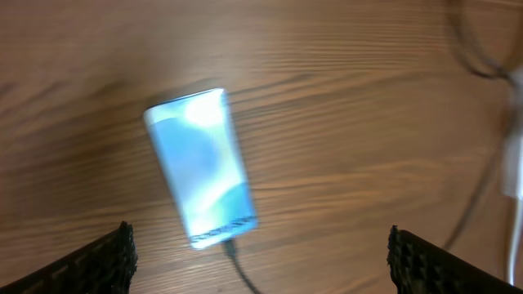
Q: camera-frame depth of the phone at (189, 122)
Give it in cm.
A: Roughly 25.6cm
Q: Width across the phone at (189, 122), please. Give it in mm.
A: Roughly 78mm
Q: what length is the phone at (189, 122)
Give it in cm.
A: Roughly 15.7cm
